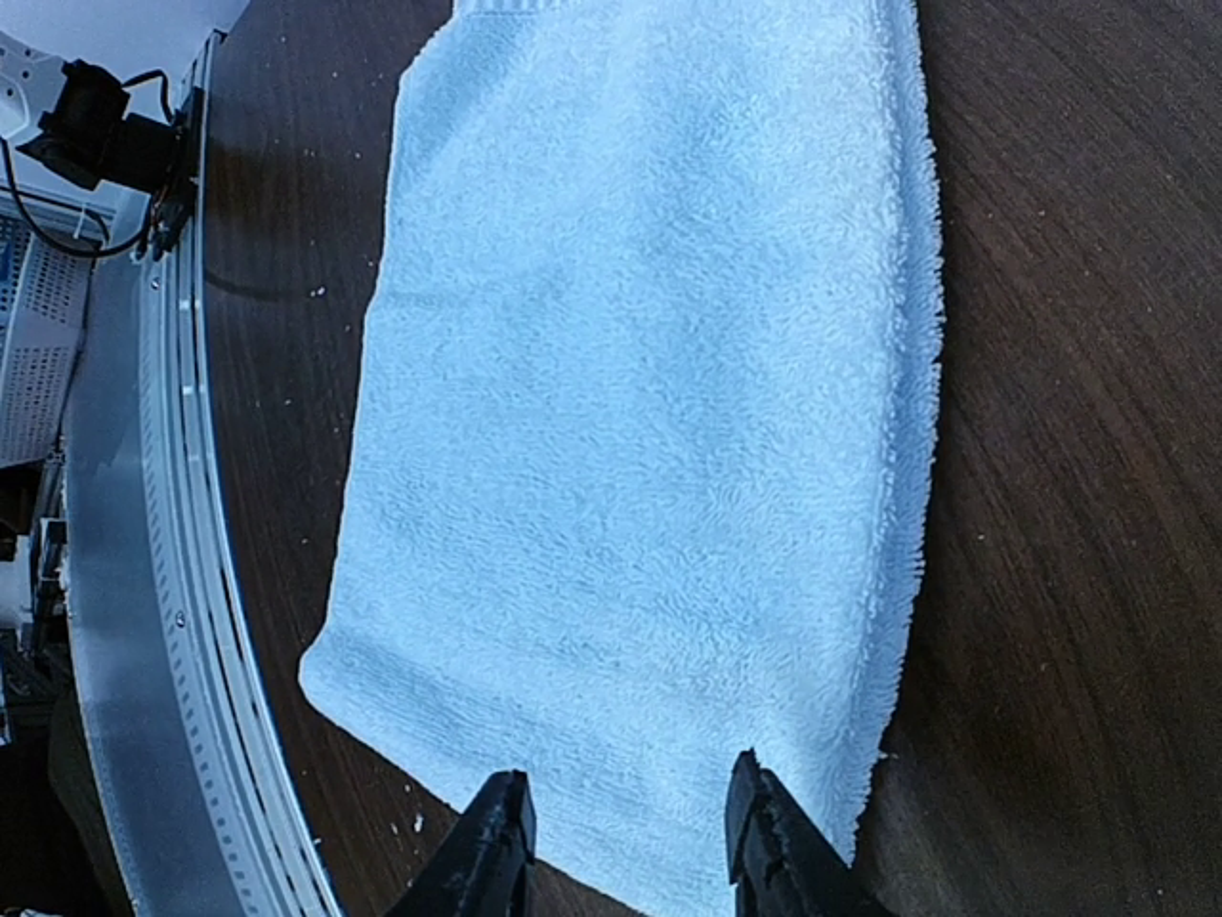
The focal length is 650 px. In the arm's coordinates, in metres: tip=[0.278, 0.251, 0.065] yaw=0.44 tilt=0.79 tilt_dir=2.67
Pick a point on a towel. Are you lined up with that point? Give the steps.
Towel: pixel (631, 558)
Where the gripper would land if lowered straight down: (738, 738)
Error right in the picture ≈ -0.025 m
Error up in the picture ≈ 0.041 m
Picture right, in the arm's axes = (cos(yaw), sin(yaw)) = (cos(0.44), sin(0.44)) = (0.905, 0.426)
Picture up, in the arm's axes = (-sin(yaw), cos(yaw)) = (-0.426, 0.905)
Move = error right * picture right + error up * picture up = -0.025 * (0.905, 0.426) + 0.041 * (-0.426, 0.905) = (-0.040, 0.026) m
Target = tip + move = (0.278, 0.251) + (-0.040, 0.026) = (0.238, 0.277) m
Length of the move = sqrt((-0.040)^2 + 0.026^2) = 0.048 m
Lined up (within 0.02 m)? 0.048 >= 0.02, so no
